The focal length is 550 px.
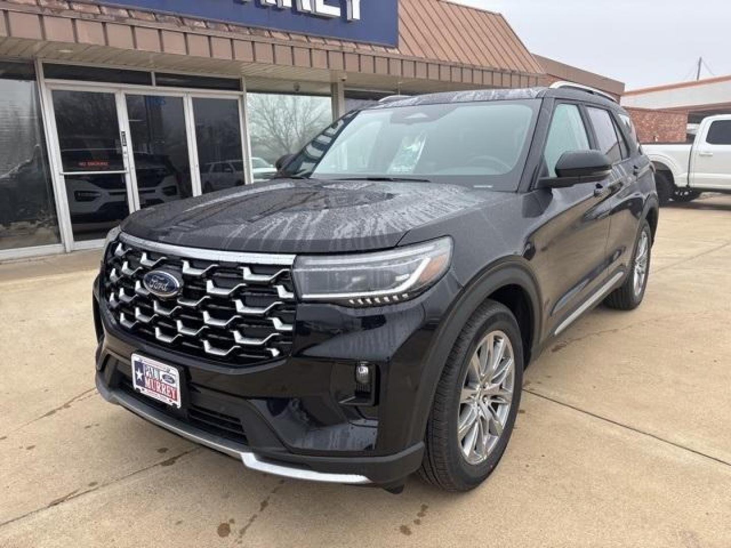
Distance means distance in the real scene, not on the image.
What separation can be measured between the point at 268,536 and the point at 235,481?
0.41 metres

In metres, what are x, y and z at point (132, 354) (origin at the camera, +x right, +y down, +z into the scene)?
(-0.98, 0.34, 2.32)

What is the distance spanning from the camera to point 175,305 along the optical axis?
213 centimetres

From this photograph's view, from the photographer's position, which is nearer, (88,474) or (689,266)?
(88,474)

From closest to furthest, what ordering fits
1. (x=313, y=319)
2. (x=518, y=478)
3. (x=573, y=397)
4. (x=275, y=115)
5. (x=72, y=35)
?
(x=313, y=319)
(x=518, y=478)
(x=573, y=397)
(x=72, y=35)
(x=275, y=115)

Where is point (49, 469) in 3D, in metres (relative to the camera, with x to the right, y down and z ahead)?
(-1.51, 0.93, 2.64)

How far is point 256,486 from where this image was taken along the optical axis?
2.47 meters

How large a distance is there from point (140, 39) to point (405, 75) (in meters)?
4.53

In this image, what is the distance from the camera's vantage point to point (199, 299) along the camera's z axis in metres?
2.07

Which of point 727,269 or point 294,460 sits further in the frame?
point 727,269

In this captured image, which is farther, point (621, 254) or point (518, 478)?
point (621, 254)

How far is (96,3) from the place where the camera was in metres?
6.54

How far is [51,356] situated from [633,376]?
402 centimetres

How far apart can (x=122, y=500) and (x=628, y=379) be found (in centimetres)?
295

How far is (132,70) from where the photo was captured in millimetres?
8133

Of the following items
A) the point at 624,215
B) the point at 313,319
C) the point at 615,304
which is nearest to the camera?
the point at 313,319

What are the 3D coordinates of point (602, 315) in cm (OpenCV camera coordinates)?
(205, 36, 479)

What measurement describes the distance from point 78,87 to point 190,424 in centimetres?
718

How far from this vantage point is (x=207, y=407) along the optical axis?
6.86ft

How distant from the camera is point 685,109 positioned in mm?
28594

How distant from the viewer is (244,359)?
2002mm

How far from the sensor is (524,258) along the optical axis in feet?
8.32

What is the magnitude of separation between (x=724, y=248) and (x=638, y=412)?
20.4 ft
